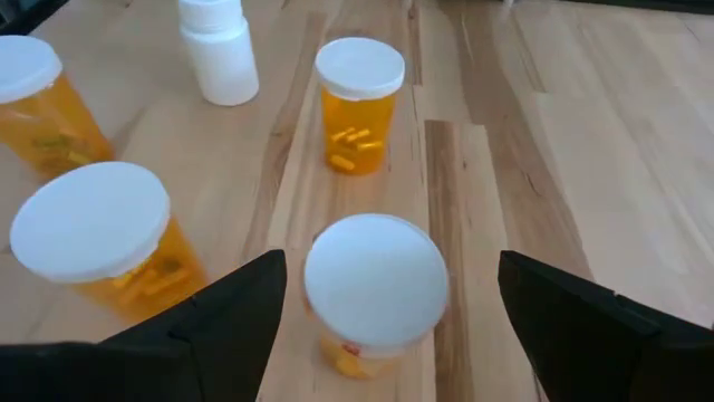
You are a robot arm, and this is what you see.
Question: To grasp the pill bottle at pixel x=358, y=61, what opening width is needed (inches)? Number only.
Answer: 1.5

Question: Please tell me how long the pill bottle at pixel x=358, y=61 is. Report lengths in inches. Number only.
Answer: 3.0

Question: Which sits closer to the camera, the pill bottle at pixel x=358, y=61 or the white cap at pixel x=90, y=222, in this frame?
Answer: white cap

